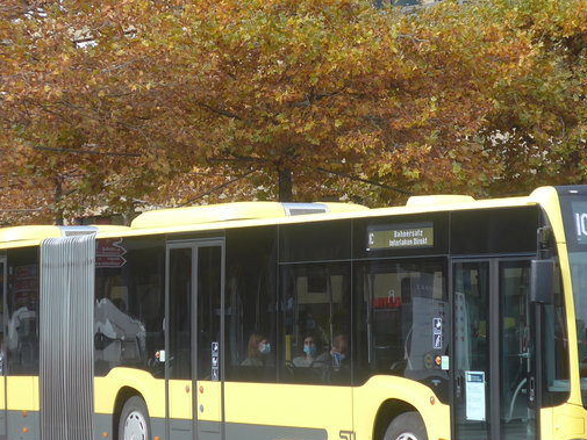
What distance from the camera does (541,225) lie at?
15.1m

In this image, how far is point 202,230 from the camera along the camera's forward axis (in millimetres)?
19342

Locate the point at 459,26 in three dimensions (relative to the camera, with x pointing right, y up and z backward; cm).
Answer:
(313, 365, -3400)

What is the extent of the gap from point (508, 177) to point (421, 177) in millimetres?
5854

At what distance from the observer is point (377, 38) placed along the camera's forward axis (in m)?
31.8

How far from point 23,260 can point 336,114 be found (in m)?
10.3

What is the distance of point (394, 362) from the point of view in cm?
1645

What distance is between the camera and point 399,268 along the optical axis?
16.5 meters

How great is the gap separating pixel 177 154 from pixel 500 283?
619 inches

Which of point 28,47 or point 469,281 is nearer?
point 469,281

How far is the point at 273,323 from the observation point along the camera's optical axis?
1811cm

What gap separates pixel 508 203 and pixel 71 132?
16890mm

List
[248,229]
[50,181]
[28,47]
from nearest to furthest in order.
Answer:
1. [248,229]
2. [28,47]
3. [50,181]

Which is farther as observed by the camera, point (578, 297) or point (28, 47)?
point (28, 47)

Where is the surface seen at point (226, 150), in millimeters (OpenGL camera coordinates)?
(-1174, 1214, -31518)

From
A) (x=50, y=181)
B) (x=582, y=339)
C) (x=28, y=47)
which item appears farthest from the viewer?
(x=50, y=181)

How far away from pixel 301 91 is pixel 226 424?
13466mm

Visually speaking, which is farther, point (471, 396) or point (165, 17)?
point (165, 17)

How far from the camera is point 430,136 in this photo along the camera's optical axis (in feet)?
105

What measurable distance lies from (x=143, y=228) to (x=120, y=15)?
9942 mm

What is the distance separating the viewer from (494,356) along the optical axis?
15.4m

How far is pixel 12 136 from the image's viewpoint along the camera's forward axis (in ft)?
94.2

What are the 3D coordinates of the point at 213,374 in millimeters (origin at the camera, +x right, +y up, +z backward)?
(-835, -1609, -18908)
